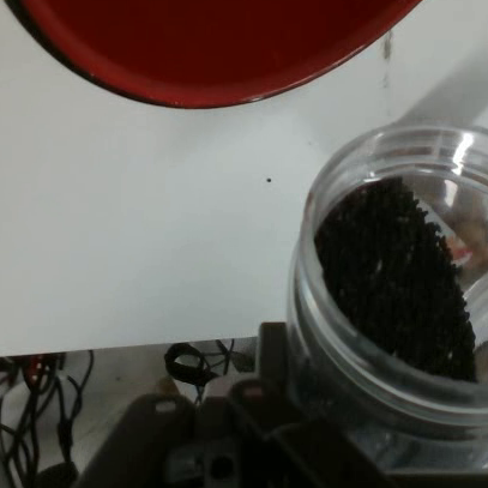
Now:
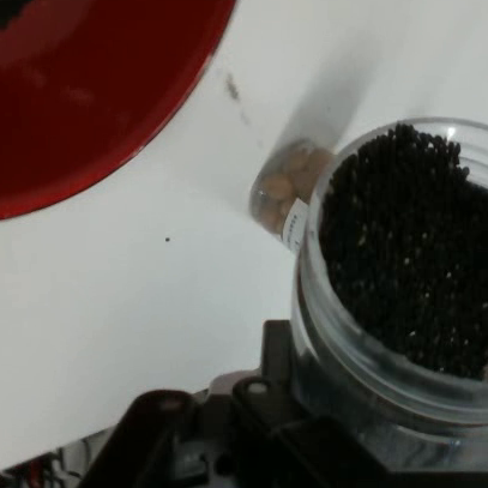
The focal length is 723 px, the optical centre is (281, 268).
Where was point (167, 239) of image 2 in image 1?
[268, 179]
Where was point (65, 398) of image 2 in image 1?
[119, 304]
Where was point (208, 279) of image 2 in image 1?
[286, 231]
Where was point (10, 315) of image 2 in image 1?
[104, 207]
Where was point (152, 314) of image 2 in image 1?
[225, 249]
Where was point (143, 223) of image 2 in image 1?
[254, 156]
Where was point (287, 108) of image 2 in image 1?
[426, 84]
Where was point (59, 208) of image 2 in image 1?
[189, 115]
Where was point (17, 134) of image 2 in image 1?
[208, 26]
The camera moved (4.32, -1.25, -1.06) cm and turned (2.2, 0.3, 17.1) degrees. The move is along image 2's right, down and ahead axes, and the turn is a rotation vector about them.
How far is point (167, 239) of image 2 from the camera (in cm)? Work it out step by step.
In image 1: (268, 179)
Lens distortion: small
Without the rotation = (268, 179) rotated by (-2.2, -0.3, -17.1) degrees = (243, 215)
Disparity in x = 243 − 167 = 76 px
Pixels from centre = 243 − 281 = -38 px
Depth = (focal length × move right − pixels from centre × move ahead) / disparity = (723 × 4.32 − (-38) × (-1.06)) / 76 = (3123.36 − 40.28) / 76 = 3083.08 / 76 = 40.6 cm
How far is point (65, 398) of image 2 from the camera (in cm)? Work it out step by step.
In image 1: (119, 304)
Lens distortion: small
Without the rotation = (119, 304) rotated by (-2.2, -0.3, -17.1) degrees = (136, 378)
Disparity in x = 136 − 65 = 71 px
Pixels from centre = 136 − 281 = -145 px
Depth = (focal length × move right − pixels from centre × move ahead) / disparity = (723 × 4.32 − (-145) × (-1.06)) / 71 = (3123.36 − 153.7) / 71 = 2969.66 / 71 = 41.8 cm
